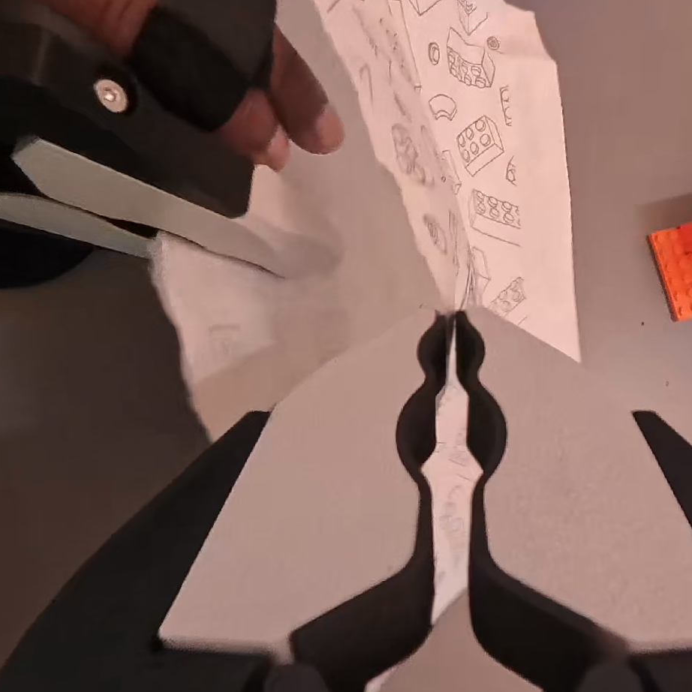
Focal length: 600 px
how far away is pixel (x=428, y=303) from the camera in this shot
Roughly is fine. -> 6 inches
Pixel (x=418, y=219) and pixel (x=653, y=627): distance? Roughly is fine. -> 4 inches
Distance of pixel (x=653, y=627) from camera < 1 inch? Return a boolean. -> false
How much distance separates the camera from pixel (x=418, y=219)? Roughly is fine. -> 6 inches
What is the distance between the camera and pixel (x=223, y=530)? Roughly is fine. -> 3 inches
